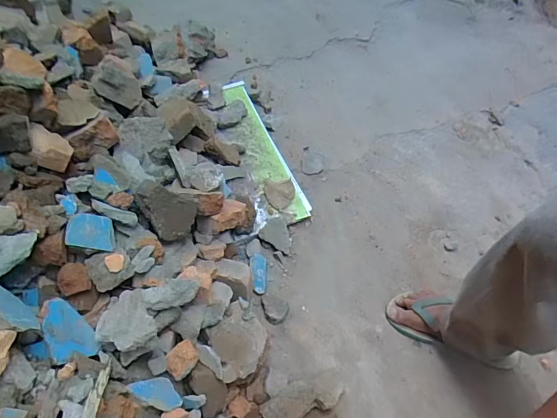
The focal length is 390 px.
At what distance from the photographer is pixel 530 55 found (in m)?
1.381

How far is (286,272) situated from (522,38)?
4.078ft

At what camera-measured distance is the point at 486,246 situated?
1000 millimetres

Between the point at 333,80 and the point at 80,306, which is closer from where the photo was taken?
the point at 80,306

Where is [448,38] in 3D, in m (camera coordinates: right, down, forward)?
(0.614, -0.614, 1.424)

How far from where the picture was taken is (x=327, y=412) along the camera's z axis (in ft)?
2.456

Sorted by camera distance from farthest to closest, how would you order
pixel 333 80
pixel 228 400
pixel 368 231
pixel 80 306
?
1. pixel 333 80
2. pixel 368 231
3. pixel 228 400
4. pixel 80 306

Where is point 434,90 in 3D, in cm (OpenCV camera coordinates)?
(50.9, -38.5, 128.7)

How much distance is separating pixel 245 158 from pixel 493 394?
775mm

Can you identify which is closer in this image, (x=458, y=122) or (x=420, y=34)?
(x=458, y=122)

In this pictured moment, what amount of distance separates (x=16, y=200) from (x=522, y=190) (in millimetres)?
1194

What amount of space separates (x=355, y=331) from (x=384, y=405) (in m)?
0.154

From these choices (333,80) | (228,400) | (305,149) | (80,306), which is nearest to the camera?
(80,306)

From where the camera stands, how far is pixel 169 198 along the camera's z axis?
0.720 meters

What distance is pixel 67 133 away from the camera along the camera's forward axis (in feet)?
2.414

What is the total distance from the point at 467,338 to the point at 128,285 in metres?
0.623

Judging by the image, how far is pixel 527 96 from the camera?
1296 mm

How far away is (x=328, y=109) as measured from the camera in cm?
124.4

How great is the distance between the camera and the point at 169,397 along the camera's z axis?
2.082 ft

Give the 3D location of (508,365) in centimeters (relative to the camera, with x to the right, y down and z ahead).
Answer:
(47.4, 32.3, 81.5)

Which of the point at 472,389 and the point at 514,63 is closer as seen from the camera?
the point at 472,389

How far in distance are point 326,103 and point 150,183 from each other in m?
0.728

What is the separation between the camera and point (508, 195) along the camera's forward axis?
1.101 metres
